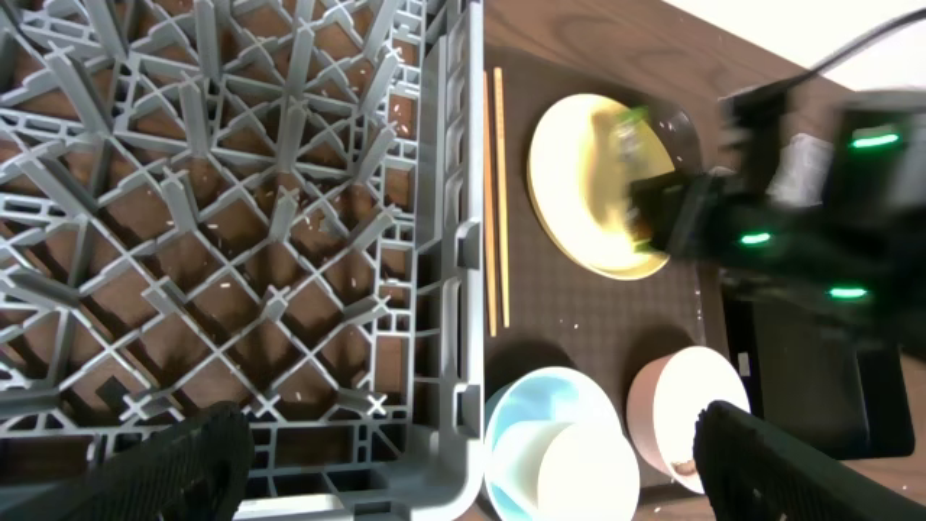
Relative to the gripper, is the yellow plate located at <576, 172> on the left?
no
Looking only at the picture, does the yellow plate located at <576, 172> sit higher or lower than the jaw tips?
higher
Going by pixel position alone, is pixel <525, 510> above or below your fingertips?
below
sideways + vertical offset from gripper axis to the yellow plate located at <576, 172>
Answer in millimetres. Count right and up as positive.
[105, -51]
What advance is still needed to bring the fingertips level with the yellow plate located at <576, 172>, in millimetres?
372
